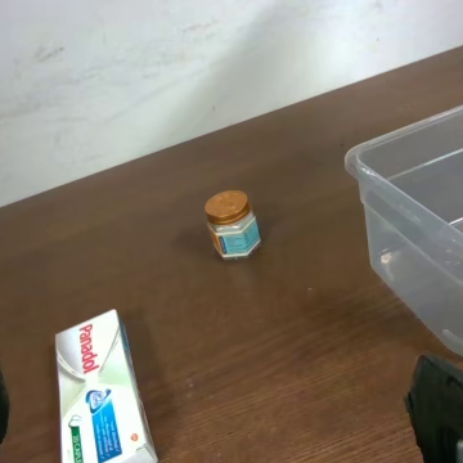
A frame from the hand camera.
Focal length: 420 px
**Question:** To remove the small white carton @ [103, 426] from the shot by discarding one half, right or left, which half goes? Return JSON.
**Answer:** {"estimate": "left"}

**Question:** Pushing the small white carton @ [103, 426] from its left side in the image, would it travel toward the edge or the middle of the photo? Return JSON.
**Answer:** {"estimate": "the middle"}

